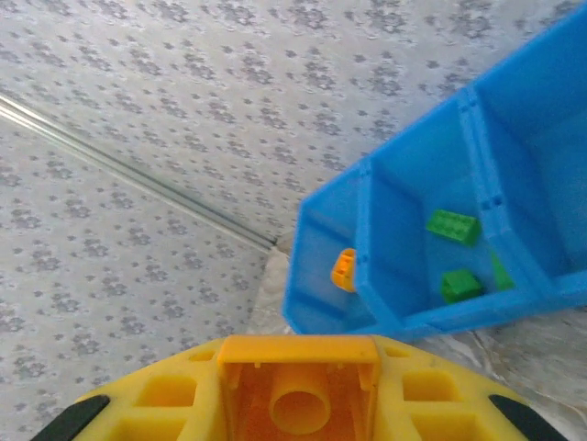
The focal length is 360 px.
pixel (143, 186)-pixel (513, 64) closer to camera	Pixel (513, 64)
range pixel (513, 64) to pixel (84, 237)	759mm
depth at pixel (84, 237)	714mm
distance camera to pixel (471, 160)	346mm
pixel (304, 405) vs pixel (415, 326) nearer	Pixel (304, 405)
pixel (147, 426) distance from viewpoint	59mm
pixel (143, 186)–pixel (415, 326) distance	660mm
